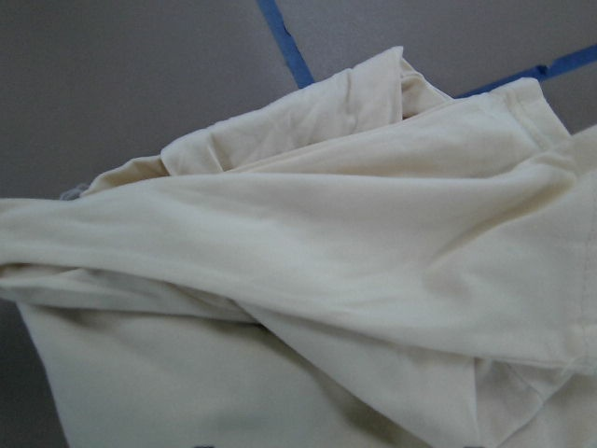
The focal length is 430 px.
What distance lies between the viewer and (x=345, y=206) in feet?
0.659

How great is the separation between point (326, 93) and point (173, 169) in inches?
3.51

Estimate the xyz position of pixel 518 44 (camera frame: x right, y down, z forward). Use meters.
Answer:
(0.128, -0.105, 0.252)

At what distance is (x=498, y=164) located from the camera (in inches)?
8.57

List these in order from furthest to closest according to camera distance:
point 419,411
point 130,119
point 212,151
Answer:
point 130,119
point 212,151
point 419,411

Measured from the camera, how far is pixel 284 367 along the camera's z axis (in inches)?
7.74

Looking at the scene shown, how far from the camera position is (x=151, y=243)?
19.1 centimetres

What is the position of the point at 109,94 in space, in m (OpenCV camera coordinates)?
(-0.108, -0.073, 0.246)

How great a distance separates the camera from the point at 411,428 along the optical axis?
18.3 centimetres

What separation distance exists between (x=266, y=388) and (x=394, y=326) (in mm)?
64

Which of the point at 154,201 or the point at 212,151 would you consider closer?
the point at 154,201

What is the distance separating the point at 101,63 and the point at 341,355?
0.211 m

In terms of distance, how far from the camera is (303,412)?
19.4cm

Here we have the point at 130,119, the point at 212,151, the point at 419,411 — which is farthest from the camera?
the point at 130,119

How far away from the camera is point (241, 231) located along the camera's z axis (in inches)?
7.71

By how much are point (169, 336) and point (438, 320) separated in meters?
0.121

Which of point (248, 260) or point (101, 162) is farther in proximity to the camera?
point (101, 162)

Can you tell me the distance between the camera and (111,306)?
0.194 meters

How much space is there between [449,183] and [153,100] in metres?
0.167

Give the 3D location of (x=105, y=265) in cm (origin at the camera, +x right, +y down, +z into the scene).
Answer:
(-8.5, 1.9, 18.8)

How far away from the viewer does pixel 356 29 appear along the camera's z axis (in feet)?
0.841

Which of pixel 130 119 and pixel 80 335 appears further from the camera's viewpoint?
pixel 130 119

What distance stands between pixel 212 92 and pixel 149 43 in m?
0.051
